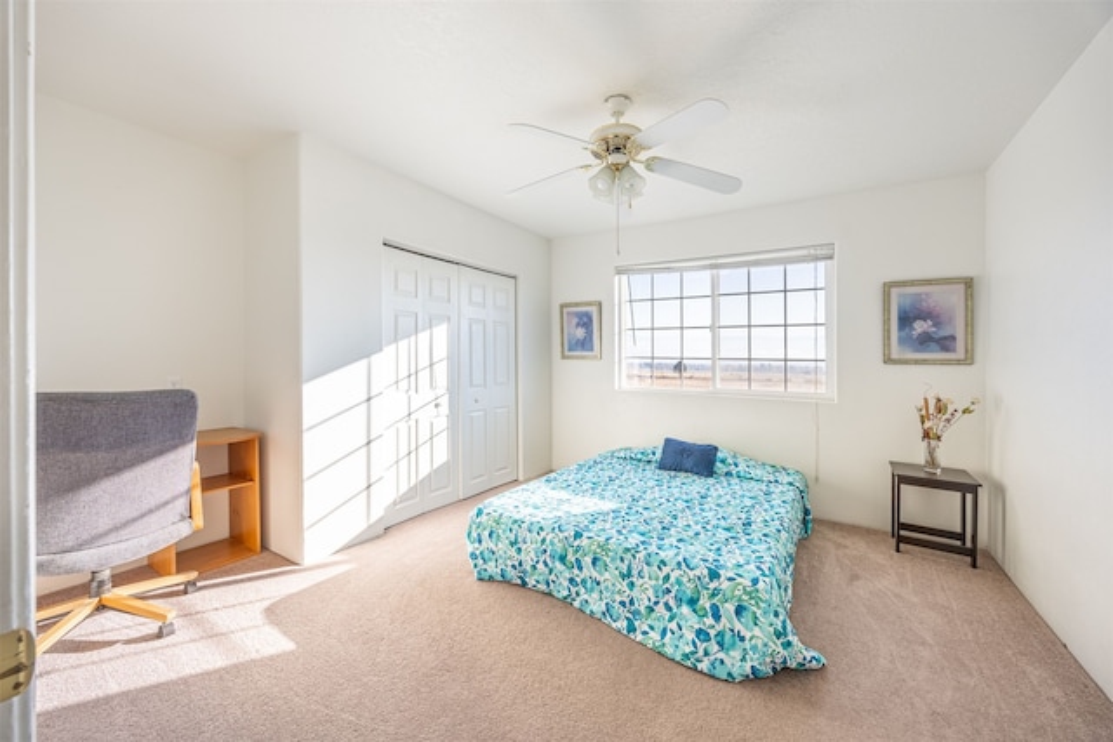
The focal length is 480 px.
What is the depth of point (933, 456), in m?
3.23
